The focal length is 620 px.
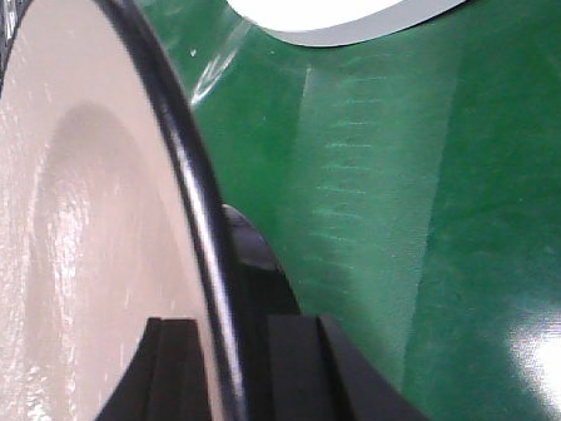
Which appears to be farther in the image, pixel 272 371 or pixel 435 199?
pixel 435 199

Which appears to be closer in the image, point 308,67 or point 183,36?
point 308,67

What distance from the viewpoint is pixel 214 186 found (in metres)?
0.106

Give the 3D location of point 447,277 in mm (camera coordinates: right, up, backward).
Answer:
(104, -42, -400)

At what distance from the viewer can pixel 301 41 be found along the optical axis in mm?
577

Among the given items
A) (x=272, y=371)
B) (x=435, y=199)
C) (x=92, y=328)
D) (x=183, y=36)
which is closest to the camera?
(x=272, y=371)

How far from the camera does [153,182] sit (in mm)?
146

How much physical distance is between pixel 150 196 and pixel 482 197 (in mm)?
295

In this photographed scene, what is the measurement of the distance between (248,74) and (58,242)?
470 millimetres

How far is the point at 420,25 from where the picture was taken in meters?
0.495

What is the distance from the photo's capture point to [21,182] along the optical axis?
218 mm

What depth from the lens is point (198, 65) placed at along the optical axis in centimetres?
73.8

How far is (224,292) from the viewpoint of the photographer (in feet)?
0.322

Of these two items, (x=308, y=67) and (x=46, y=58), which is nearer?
(x=46, y=58)

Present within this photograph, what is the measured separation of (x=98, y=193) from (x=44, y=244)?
46 millimetres

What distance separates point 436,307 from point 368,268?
0.063 meters

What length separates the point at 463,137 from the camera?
43.0 cm

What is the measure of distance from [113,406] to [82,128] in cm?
10.7

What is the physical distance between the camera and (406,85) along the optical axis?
0.485 meters

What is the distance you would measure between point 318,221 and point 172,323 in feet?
1.298

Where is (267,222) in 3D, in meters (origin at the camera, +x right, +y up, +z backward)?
(-0.012, -0.011, -0.543)

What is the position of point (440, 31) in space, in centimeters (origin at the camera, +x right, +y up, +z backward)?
(12.0, 13.5, -47.9)

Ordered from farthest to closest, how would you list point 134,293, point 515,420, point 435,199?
point 435,199 > point 515,420 > point 134,293
